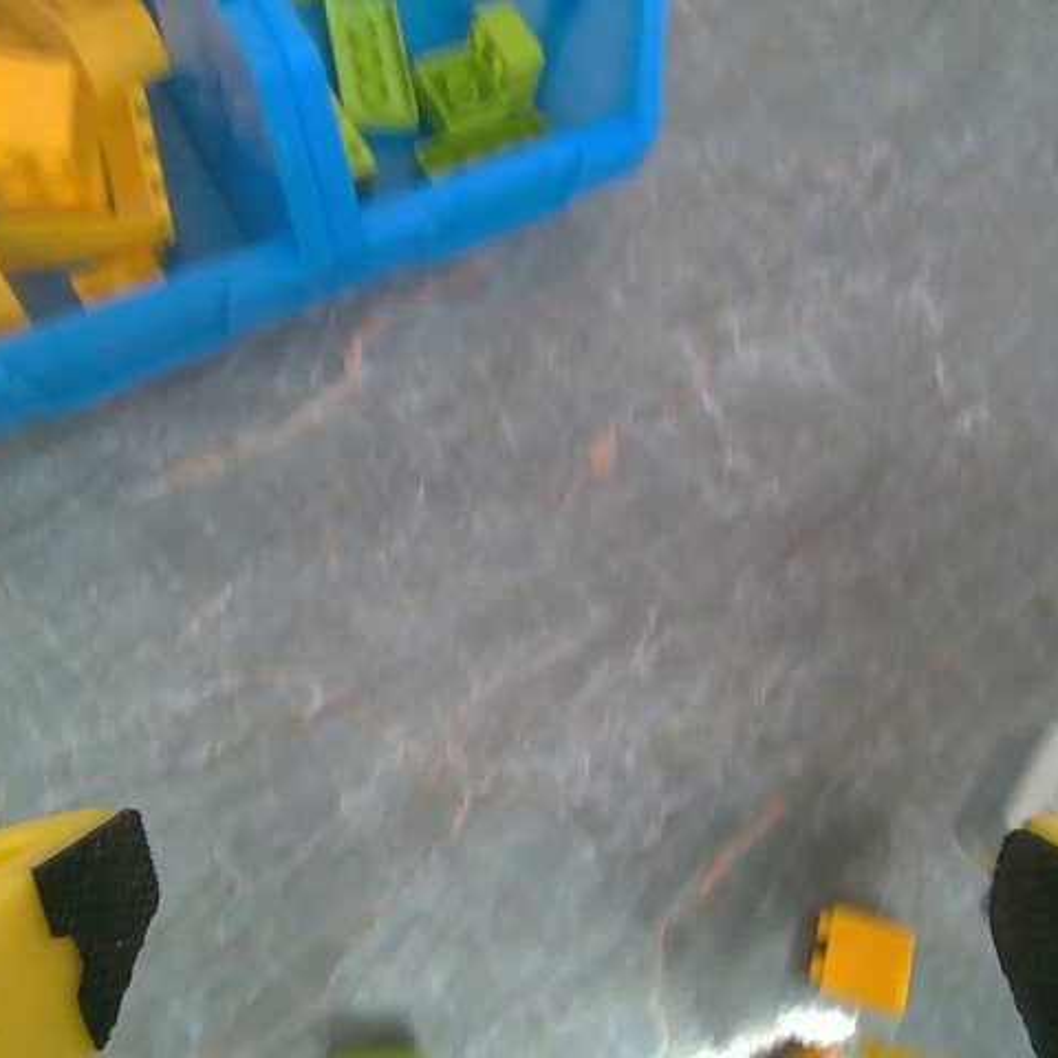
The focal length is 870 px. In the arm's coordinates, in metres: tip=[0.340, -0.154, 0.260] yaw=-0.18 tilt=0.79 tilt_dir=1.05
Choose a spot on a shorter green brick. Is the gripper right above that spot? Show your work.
Shorter green brick: pixel (508, 45)
Going straight down, the gripper lands at: (367, 804)
Offset right in the image ≈ 0.039 m
Offset up in the image ≈ 0.319 m
Image right, in the arm's axes = (cos(yaw), sin(yaw)) = (cos(-0.18), sin(-0.18)) = (0.984, -0.179)
Image up, in the arm's axes = (-sin(yaw), cos(yaw)) = (0.179, 0.984)
Move = offset right × image right + offset up × image up = 0.039 × (0.984, -0.179) + 0.319 × (0.179, 0.984) = (0.095, 0.307) m
Target = tip + move = (0.340, -0.154) + (0.095, 0.307) = (0.435, 0.153) m
Length of the move = √(0.095² + 0.307²) = 0.321 m
Lined up (within 0.02 m)? 0.321 ≥ 0.02, so no
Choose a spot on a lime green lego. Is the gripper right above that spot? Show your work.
Lime green lego: pixel (448, 153)
Going straight down, the gripper lands at: (367, 804)
Offset right in the image ≈ 0.018 m
Offset up in the image ≈ 0.274 m
Image right, in the arm's axes = (cos(yaw), sin(yaw)) = (cos(-0.18), sin(-0.18)) = (0.984, -0.179)
Image up, in the arm's axes = (-sin(yaw), cos(yaw)) = (0.179, 0.984)
Move = offset right × image right + offset up × image up = 0.018 × (0.984, -0.179) + 0.274 × (0.179, 0.984) = (0.067, 0.266) m
Target = tip + move = (0.340, -0.154) + (0.067, 0.266) = (0.407, 0.112) m
Length of the move = √(0.067² + 0.266²) = 0.274 m
Lined up (within 0.02 m)? 0.274 ≥ 0.02, so no
